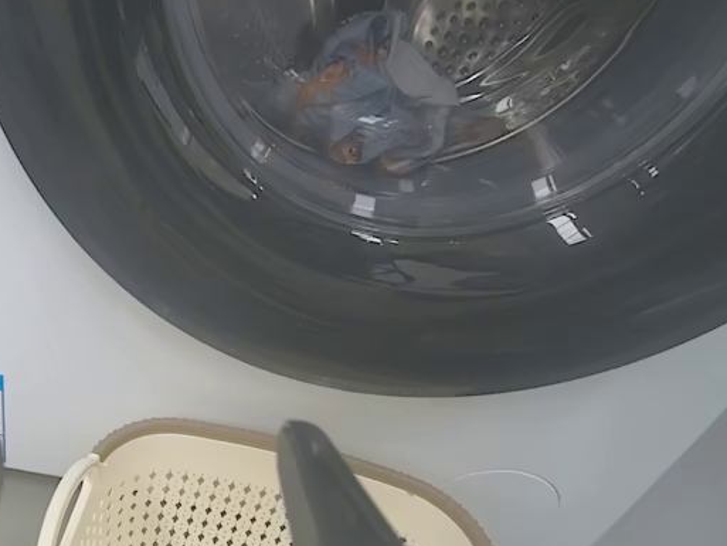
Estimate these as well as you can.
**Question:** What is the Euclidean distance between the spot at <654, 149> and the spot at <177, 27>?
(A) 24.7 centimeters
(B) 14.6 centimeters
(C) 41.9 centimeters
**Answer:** A

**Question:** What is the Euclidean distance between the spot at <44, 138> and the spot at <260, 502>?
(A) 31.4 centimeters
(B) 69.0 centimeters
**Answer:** A

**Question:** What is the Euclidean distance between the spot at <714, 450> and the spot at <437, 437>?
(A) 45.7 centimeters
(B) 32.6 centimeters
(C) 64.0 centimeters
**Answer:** A

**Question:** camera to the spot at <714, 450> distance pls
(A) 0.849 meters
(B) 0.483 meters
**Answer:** A

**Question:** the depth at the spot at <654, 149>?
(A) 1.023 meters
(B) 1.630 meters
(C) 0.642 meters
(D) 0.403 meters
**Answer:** D

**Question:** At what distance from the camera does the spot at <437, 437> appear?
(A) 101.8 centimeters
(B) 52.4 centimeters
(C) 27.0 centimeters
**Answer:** B

